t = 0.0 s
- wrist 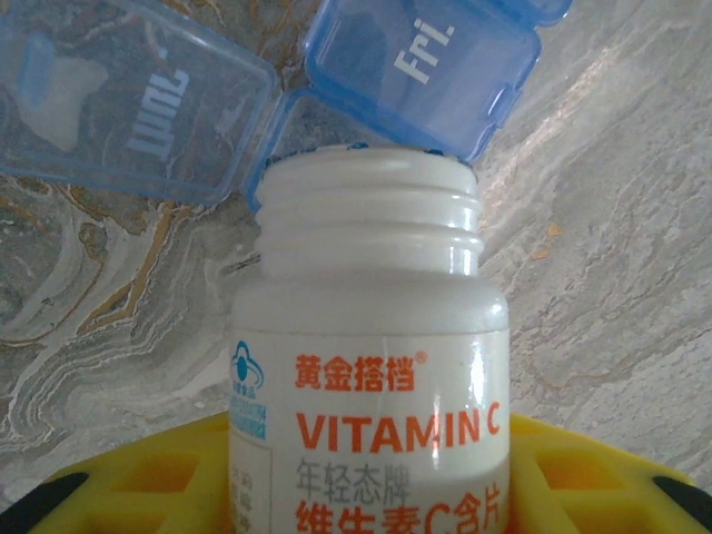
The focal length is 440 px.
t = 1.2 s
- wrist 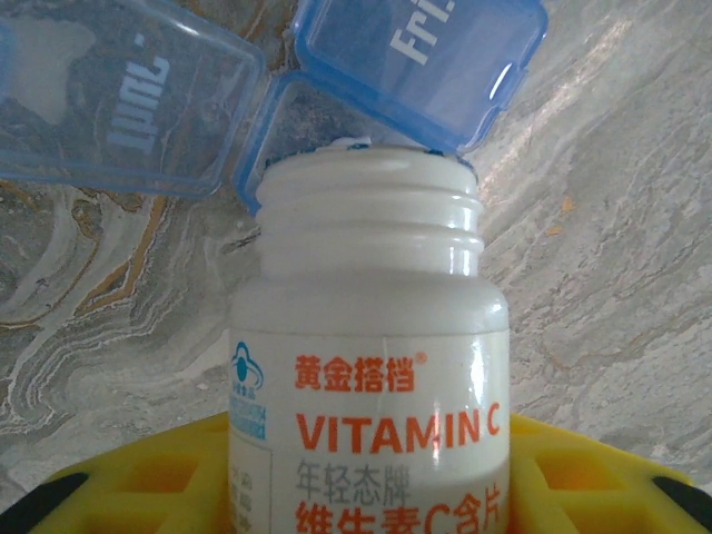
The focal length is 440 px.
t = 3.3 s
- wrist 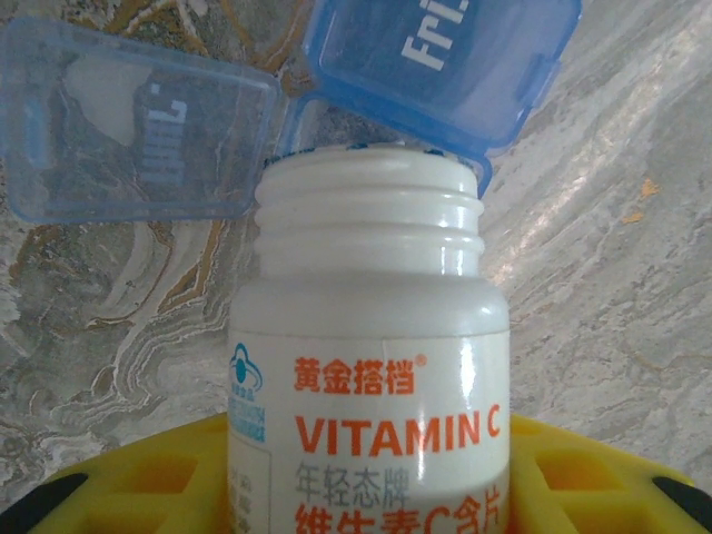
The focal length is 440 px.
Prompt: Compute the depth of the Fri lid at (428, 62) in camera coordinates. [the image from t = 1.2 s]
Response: Maybe 3.0 inches.

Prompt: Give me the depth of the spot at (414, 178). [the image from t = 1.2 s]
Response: Roughly 2.4 inches.

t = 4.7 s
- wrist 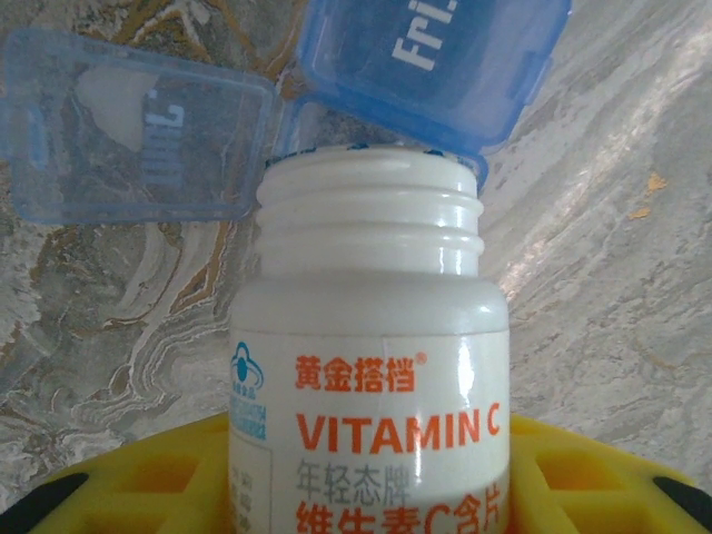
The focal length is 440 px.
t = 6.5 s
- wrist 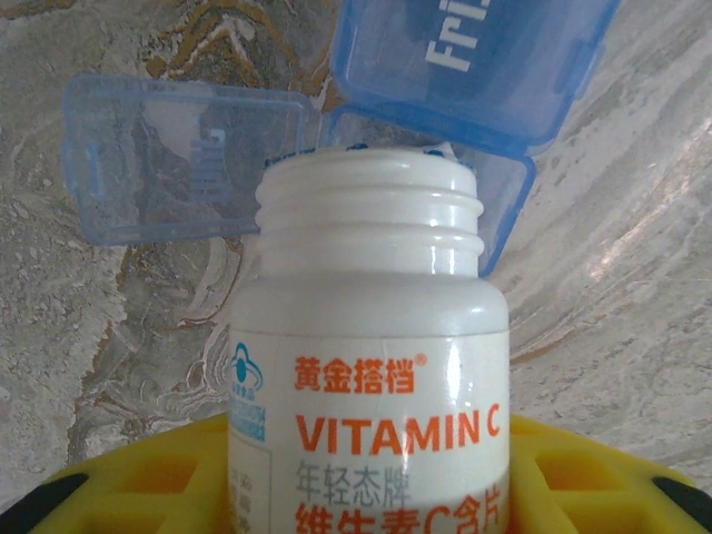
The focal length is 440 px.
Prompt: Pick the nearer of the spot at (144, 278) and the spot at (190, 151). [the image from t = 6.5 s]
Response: The spot at (190, 151) is nearer the lens.

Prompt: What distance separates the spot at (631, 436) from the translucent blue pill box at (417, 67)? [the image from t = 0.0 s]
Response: It comes to 6.2 inches.

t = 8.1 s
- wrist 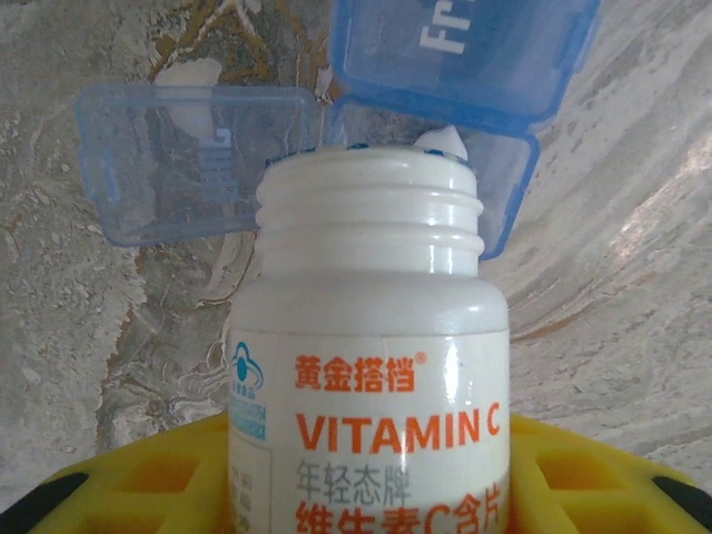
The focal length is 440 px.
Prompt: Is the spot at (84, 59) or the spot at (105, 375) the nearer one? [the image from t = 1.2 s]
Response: That's the spot at (84, 59).

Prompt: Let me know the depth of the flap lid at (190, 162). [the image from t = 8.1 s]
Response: Estimated at 4.7 inches.

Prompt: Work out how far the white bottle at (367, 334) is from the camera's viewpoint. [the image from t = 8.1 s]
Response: About 2.3 inches.

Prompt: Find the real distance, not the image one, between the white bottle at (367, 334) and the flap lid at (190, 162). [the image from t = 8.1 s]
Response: 3.5 inches

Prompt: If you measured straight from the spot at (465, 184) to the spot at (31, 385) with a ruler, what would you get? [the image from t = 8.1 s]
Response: My estimate is 9.6 inches.

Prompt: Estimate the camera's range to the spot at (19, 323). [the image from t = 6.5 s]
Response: Looks like 6.7 inches.

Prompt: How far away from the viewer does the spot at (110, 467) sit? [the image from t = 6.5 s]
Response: It's about 2.6 inches away.

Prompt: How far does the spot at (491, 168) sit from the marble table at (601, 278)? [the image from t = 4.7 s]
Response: It's about 1.7 inches.

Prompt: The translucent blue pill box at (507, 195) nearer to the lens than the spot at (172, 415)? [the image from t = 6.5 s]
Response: Yes.

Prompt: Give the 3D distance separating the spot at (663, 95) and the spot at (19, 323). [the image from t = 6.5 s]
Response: It comes to 8.6 inches.

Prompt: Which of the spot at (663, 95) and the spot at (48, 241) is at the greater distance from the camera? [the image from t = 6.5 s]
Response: The spot at (48, 241).

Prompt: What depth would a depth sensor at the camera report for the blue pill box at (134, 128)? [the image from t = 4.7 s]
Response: Roughly 4.1 inches.

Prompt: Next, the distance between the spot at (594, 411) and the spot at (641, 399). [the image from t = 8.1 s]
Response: It's about 0.5 inches.

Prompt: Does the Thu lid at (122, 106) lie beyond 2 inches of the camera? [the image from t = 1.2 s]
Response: Yes.

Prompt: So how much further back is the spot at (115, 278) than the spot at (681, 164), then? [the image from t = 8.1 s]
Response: It's 2.6 inches deeper.

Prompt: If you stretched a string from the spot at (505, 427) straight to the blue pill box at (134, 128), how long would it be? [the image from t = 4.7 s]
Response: It comes to 4.1 inches.

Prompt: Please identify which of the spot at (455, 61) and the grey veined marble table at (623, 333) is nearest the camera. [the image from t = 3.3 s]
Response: I'd say the spot at (455, 61).

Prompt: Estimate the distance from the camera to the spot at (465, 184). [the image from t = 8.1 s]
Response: It's about 2.7 inches away.

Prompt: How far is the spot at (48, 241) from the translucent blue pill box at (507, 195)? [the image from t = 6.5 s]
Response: They're about 5.7 inches apart.

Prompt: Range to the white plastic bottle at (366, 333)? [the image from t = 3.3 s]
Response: That's 2.2 inches.

